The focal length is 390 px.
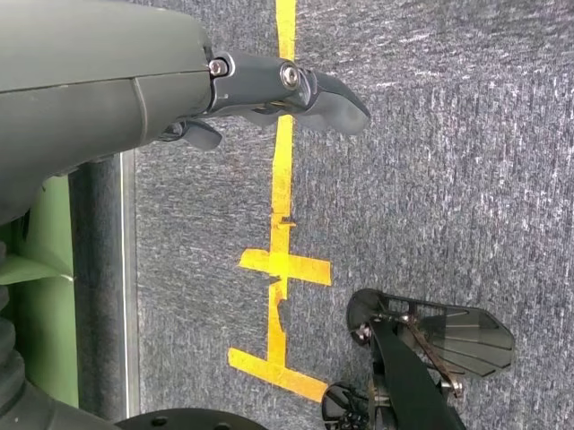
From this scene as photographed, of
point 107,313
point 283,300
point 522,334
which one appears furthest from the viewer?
point 107,313

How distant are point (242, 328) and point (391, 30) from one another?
667mm

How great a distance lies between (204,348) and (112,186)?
56.1 cm

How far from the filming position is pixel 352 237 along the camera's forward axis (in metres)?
0.71

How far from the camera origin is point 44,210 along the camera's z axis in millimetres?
1090

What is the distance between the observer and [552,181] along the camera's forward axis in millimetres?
536

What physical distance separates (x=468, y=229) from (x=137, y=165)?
2.855ft

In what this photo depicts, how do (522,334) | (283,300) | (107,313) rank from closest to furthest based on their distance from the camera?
(522,334) < (283,300) < (107,313)

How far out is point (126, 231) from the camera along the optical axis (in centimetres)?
111.8

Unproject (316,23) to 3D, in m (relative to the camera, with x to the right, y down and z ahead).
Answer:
(0.053, -0.353, 0.721)

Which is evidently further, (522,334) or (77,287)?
(77,287)

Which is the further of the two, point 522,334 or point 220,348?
point 220,348

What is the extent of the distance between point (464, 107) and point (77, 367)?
1157 millimetres

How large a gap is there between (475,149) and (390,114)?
144mm

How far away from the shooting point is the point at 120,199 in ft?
3.68

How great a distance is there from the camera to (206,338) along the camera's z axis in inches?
37.79

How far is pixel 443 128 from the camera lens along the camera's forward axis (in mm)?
609

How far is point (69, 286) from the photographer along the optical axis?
1.05 m

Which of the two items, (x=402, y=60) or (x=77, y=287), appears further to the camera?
(x=77, y=287)

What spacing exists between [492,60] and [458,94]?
0.196 ft

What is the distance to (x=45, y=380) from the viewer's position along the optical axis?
115.2 centimetres

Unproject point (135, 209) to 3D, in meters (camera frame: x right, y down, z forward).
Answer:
(-0.442, -0.017, 1.107)

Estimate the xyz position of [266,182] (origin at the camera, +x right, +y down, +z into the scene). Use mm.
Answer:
(-43, -68, 809)
